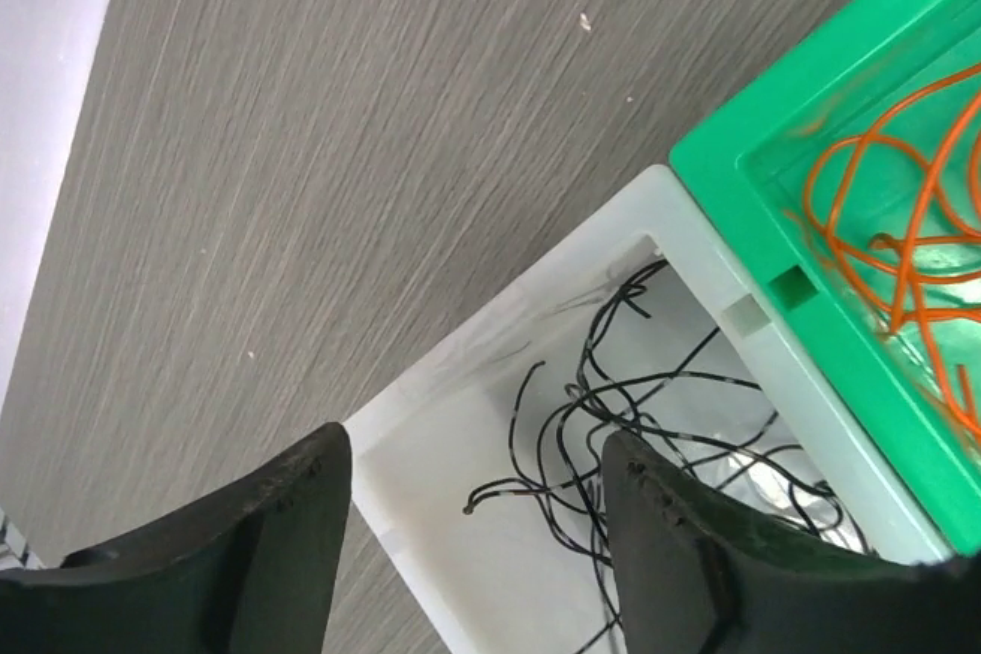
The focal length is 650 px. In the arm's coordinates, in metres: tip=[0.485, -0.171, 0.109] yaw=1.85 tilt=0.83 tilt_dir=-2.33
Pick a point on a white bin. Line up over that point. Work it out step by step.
White bin: pixel (504, 588)
Where the gripper would land: (596, 373)
Gap right in the picture ≈ -0.010 m
Gap up in the picture ≈ -0.060 m
Picture right, in the arm's axes = (cos(yaw), sin(yaw)) = (cos(1.85), sin(1.85)) = (-0.276, 0.961)
Picture up, in the arm's axes = (-sin(yaw), cos(yaw)) = (-0.961, -0.276)
Move = gap right × picture right + gap up × picture up = -0.010 × (-0.276, 0.961) + (-0.060) × (-0.961, -0.276) = (0.060, 0.007) m
New position = tip + move = (0.485, -0.171) + (0.060, 0.007) = (0.545, -0.164) m
Distance to move = √(0.060² + 0.007²) = 0.060 m
Lined up before the move (within 0.02 m)? 0.060 ≥ 0.02, so no
